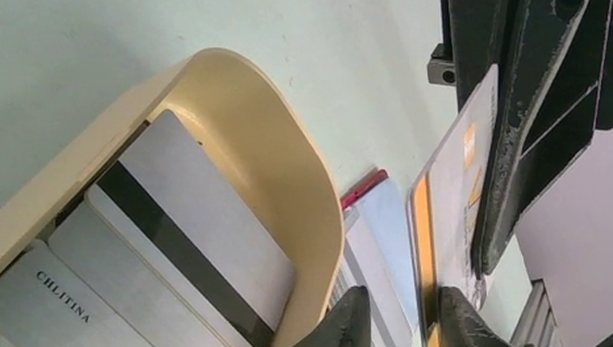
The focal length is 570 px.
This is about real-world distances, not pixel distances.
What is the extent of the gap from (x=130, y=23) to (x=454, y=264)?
17.6cm

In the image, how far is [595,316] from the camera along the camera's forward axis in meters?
0.779

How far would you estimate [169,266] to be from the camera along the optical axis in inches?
7.46

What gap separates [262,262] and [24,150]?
8.8 centimetres

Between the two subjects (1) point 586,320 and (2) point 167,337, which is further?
(1) point 586,320

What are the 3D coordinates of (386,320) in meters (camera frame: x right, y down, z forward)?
(0.046, 0.085, 0.320)

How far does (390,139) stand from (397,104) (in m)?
0.057

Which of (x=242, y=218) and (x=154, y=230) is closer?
(x=154, y=230)

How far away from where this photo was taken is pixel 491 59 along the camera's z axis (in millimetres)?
162

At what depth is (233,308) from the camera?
20.6 cm

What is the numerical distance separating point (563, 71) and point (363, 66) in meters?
0.288

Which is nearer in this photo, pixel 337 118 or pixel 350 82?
pixel 337 118

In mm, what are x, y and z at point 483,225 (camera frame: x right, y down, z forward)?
(52, 15, 161)

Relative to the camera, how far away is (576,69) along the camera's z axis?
180 mm

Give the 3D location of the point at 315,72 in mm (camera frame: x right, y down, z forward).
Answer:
(7, -65, 385)

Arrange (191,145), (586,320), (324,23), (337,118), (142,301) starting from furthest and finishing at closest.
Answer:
(586,320) → (324,23) → (337,118) → (191,145) → (142,301)

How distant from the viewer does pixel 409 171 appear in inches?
18.76

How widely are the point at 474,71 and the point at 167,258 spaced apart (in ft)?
0.369

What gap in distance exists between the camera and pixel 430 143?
548 millimetres

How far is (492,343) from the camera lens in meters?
0.095

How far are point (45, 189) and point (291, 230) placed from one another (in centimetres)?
11.6

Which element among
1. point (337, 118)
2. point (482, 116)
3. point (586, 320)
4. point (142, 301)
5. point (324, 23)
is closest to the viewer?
point (482, 116)

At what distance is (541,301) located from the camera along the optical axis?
0.763 metres
